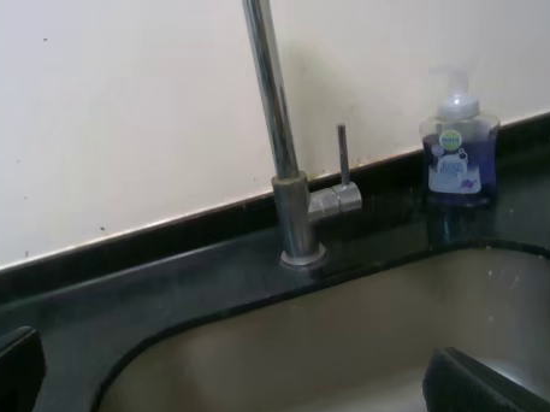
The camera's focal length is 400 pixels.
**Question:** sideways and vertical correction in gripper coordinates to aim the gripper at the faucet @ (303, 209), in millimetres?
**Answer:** You'd move 68 millimetres right and 113 millimetres down.

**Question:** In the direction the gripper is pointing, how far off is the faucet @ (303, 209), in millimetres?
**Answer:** Close to 309 millimetres.

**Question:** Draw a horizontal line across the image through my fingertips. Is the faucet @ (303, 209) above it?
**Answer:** Yes.

